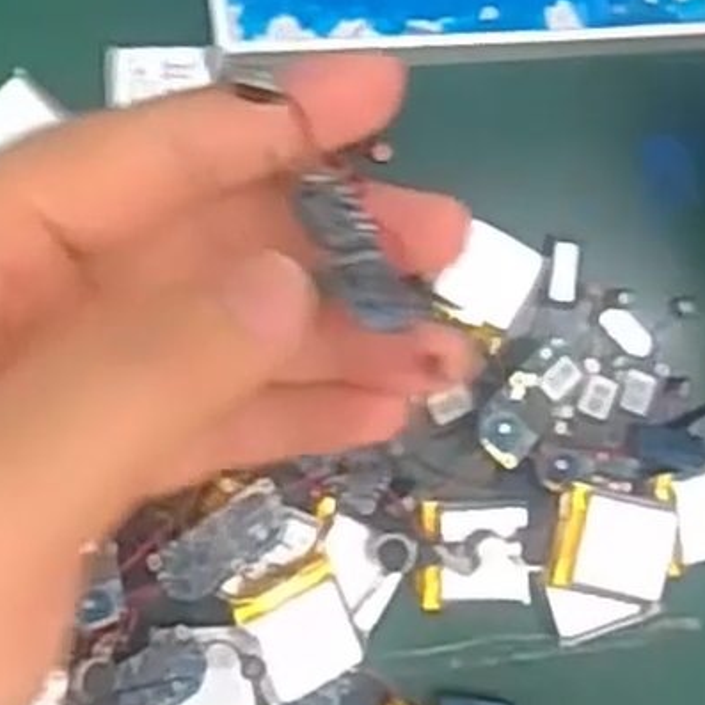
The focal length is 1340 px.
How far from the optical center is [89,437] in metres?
0.161

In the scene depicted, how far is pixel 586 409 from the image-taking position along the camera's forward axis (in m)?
0.276

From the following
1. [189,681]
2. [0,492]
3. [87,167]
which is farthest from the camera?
[189,681]

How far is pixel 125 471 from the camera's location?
165mm

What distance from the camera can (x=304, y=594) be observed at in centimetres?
26.5

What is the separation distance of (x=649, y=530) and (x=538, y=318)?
47 mm

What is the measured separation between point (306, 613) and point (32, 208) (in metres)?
0.114

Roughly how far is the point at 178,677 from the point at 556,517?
80mm

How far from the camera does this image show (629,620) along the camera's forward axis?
28.1 cm

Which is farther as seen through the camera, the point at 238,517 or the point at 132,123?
the point at 238,517

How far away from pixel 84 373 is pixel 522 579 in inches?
5.57

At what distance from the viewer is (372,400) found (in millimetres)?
221

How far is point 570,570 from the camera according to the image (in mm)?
272

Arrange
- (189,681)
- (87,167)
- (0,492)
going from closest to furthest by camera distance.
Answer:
(0,492), (87,167), (189,681)

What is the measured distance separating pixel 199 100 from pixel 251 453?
0.063m

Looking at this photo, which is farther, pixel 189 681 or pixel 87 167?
pixel 189 681

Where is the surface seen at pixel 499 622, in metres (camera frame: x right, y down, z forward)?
(0.030, 0.054, 0.280)

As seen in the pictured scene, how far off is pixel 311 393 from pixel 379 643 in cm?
7.5

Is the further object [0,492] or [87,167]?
[87,167]

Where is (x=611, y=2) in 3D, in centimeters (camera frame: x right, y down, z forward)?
(5.6, -7.5, 28.1)

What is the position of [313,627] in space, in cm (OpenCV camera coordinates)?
(-0.8, 5.3, 26.6)

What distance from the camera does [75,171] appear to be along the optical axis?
18.6cm

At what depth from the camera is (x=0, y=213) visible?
180mm
